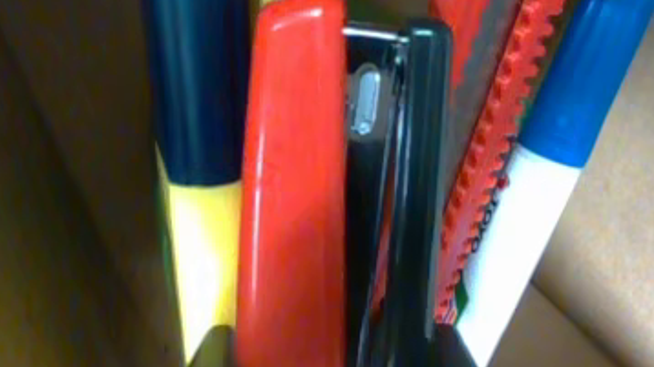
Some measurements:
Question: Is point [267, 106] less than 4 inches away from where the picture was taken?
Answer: Yes.

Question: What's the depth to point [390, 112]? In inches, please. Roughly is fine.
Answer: The depth is 3 inches.

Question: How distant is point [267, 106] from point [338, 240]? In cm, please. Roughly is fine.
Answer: They're about 2 centimetres apart.

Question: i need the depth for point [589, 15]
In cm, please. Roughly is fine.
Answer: That's 11 centimetres.

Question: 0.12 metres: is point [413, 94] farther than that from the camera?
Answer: No.

